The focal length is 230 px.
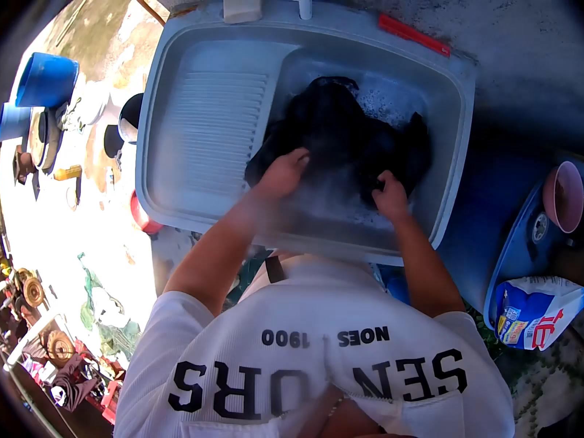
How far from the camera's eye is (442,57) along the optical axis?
0.332 m

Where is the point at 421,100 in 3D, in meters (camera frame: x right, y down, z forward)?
(0.373, -0.350, 0.512)

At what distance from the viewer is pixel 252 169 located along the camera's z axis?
457 mm

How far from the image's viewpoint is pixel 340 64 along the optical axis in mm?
497

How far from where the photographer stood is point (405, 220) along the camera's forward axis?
433mm

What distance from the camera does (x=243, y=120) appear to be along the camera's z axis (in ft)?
1.563

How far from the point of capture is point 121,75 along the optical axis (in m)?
1.275

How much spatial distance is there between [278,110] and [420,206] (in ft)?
1.553

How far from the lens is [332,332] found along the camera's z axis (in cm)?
22.0

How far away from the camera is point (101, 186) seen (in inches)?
61.82

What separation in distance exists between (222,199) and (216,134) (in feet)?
0.516

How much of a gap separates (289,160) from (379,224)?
0.346 meters

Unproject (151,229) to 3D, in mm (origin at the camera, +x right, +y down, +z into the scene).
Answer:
(-1057, 82, 1446)

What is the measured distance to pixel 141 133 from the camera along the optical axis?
438 mm

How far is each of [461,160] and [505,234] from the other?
0.789ft

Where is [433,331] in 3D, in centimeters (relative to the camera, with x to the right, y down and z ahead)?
(15.1, 12.4, 18.5)
